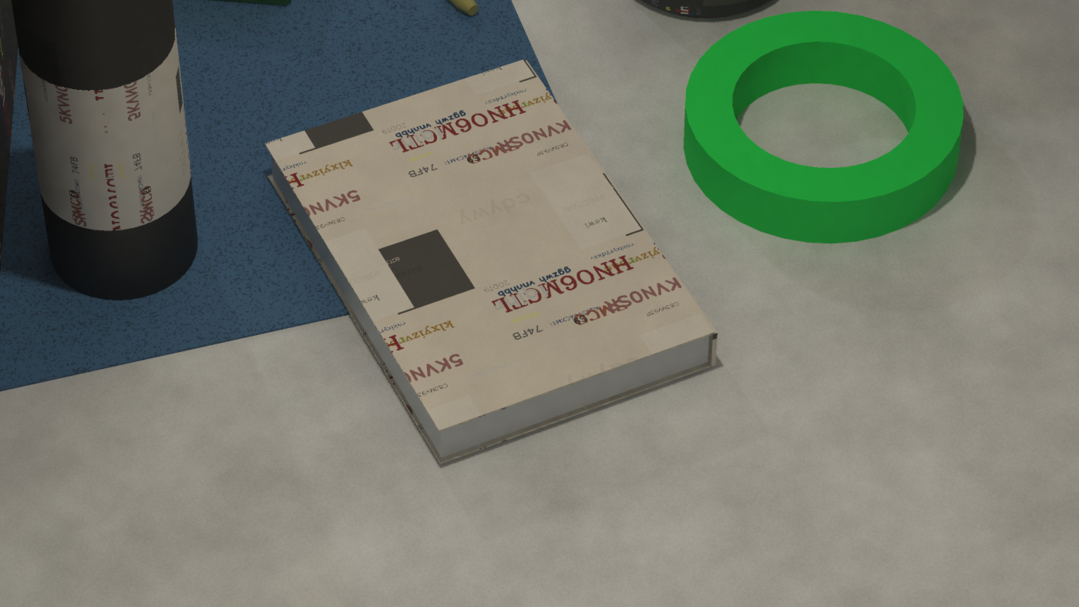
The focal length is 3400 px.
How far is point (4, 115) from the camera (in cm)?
140.3
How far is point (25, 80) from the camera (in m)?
1.295
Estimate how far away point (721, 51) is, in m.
1.427
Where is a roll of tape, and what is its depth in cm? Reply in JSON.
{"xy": [821, 191], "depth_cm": 136.9}
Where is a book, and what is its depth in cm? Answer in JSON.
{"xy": [489, 259], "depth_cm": 134.8}
